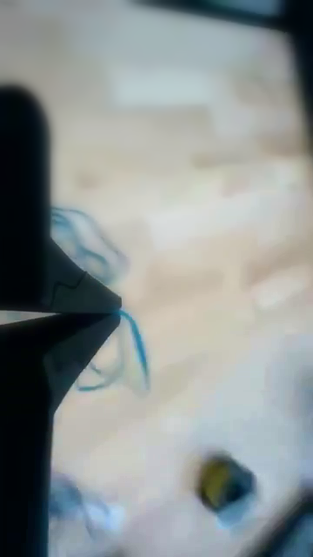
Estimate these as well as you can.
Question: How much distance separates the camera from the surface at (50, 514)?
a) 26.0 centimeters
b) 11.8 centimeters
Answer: a)

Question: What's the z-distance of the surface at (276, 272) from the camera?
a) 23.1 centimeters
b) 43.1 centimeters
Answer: b)

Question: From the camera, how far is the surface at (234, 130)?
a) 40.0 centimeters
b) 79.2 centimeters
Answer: a)

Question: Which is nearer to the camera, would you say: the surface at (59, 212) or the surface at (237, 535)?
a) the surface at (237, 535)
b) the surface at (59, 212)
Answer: b)

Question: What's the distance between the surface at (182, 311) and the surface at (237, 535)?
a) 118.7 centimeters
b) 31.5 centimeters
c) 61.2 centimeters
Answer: b)

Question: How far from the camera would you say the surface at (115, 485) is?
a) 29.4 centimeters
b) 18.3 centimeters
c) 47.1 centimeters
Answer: a)

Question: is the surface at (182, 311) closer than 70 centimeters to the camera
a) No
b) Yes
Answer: b)

